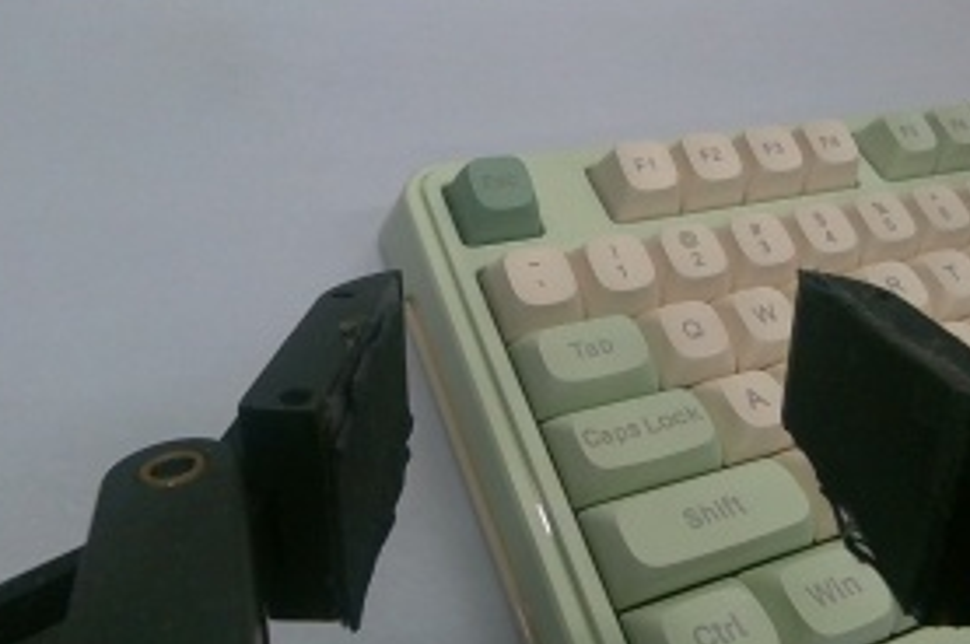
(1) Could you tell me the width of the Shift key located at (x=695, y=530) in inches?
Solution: 0.7 inches.
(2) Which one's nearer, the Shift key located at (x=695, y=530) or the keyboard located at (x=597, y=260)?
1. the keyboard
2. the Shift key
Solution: 2.
